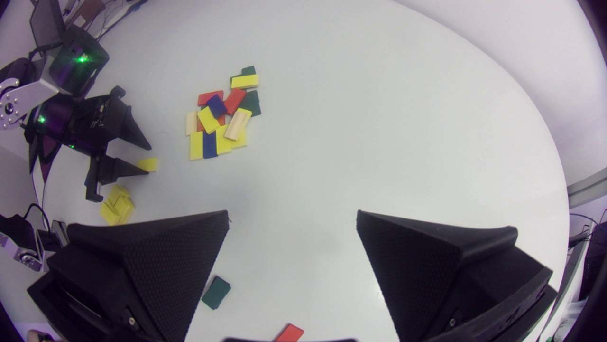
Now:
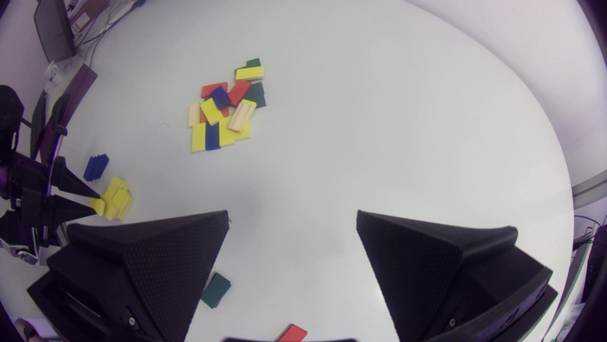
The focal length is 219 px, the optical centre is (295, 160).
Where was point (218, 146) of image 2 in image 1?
[215, 154]
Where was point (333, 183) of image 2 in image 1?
[327, 188]
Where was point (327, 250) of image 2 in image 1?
[322, 252]
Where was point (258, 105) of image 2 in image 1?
[253, 114]
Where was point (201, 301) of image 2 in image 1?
[201, 302]
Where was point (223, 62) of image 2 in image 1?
[218, 70]
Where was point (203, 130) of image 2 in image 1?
[200, 138]
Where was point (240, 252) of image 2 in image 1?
[239, 256]
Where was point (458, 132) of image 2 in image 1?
[451, 136]
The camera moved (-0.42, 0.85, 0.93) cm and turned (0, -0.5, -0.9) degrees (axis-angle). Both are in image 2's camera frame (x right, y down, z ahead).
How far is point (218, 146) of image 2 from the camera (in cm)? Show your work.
In image 1: (215, 154)
Lens distortion: small
Corrected for the turn = (215, 154) rotated by (0, 0.5, 0.9) degrees = (217, 153)
Shift in y = 153 − 146 = 7 px, too small to triangulate
Depth by eye ≈ 27.0 cm
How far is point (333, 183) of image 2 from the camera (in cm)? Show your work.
In image 1: (327, 188)
Lens distortion: small
Corrected for the turn = (327, 188) rotated by (0, 0.5, 0.9) degrees = (329, 189)
Shift in y = 189 − 183 = 6 px, too small to triangulate
Depth by eye ≈ 25.1 cm
